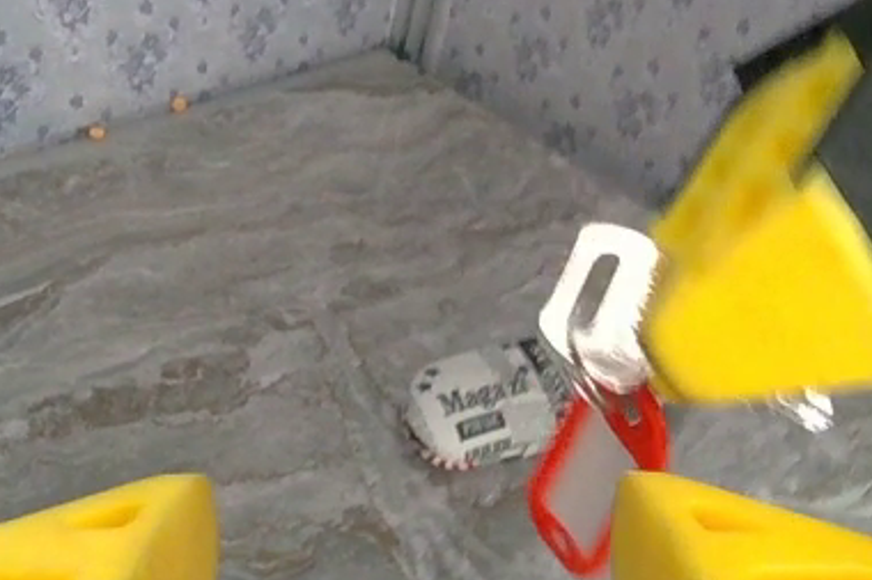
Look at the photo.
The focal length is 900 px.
Query: First claim: the small white printed label at 485,409 is not nearer the camera than the flat silver key at 600,301. Second claim: the flat silver key at 600,301 is not nearer the camera than the small white printed label at 485,409. Which is accurate, the first claim or the second claim?
Result: the first claim
Query: Switching sharp focus from the small white printed label at 485,409 to the flat silver key at 600,301, should the focus distance move farther or nearer?
Result: nearer
